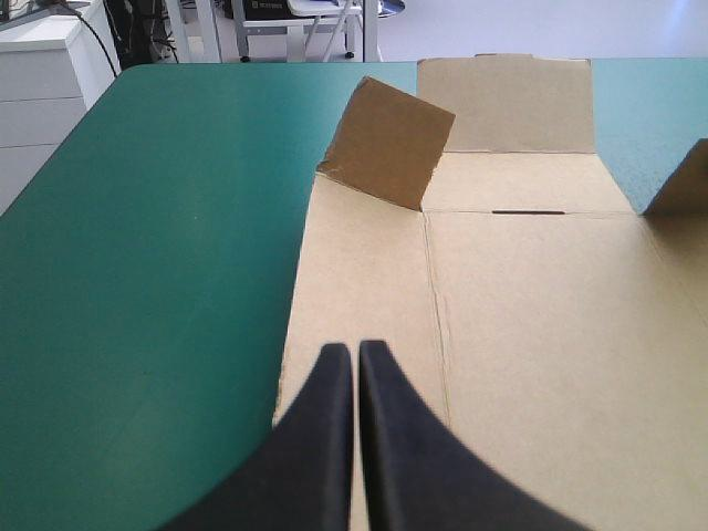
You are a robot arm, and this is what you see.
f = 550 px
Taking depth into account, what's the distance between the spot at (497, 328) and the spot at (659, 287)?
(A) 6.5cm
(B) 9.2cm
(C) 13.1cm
(C) 13.1cm
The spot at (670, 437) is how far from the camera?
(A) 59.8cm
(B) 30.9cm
(B) 30.9cm
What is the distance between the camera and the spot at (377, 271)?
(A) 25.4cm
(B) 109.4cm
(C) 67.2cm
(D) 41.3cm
(D) 41.3cm
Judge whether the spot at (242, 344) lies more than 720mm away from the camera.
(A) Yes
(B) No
(B) No
